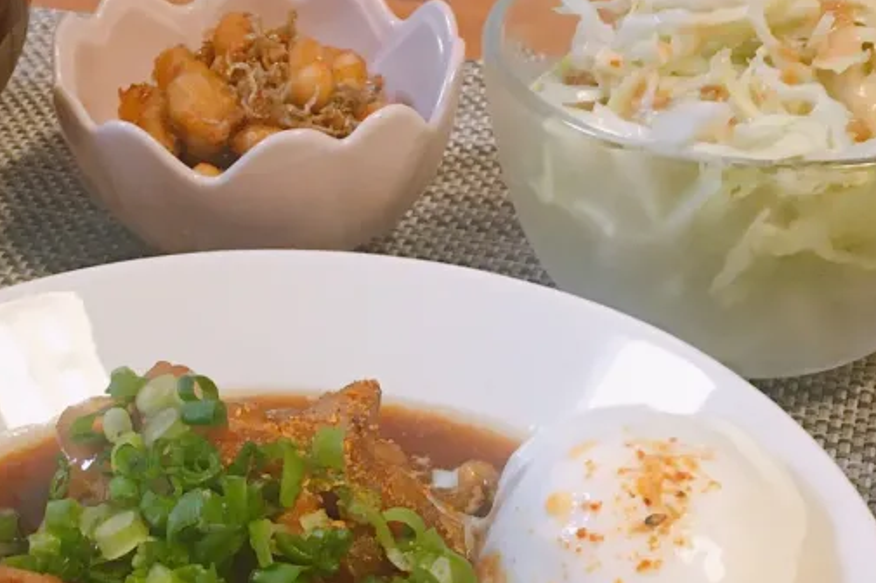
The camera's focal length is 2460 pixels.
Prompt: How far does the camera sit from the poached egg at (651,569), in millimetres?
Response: It's 398 mm away.

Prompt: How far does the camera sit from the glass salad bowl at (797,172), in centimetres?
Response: Roughly 44.7 cm from the viewpoint.

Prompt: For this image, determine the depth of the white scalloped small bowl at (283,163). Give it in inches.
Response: That's 19.2 in.

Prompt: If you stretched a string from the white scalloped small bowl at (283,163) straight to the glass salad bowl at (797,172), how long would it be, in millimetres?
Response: roughly 103 mm

